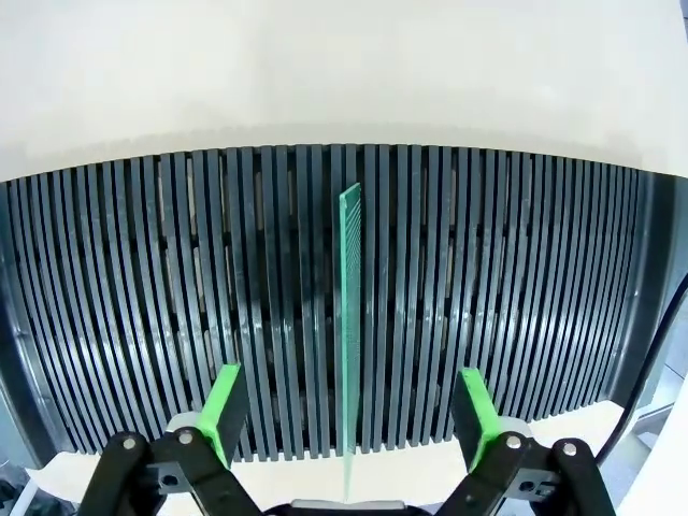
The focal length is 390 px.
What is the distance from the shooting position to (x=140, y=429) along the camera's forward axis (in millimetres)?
195

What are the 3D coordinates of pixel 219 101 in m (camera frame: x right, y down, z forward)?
(-0.063, -0.085, 0.177)

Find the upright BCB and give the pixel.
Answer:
(349,280)

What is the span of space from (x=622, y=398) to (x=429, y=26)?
296mm

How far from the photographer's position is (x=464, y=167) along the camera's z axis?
0.600 feet

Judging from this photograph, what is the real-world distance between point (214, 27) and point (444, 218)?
15.7 cm

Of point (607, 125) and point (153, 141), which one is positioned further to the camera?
point (607, 125)

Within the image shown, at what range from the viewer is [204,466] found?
0.08m

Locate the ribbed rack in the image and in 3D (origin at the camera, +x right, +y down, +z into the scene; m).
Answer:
(162,302), at (-0.090, 0.017, 0.179)

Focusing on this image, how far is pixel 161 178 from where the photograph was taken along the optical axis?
166 mm

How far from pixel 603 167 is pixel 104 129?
29.0cm

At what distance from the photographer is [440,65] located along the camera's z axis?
18.6 centimetres

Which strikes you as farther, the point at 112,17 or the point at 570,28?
the point at 570,28

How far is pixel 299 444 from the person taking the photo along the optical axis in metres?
0.21

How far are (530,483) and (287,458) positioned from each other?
0.17 meters

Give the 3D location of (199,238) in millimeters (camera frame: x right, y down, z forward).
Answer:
(-69, -14, 175)

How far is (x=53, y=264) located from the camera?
0.16 meters

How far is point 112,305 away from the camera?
0.17 m

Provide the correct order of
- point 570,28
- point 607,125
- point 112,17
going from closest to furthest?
point 112,17
point 570,28
point 607,125
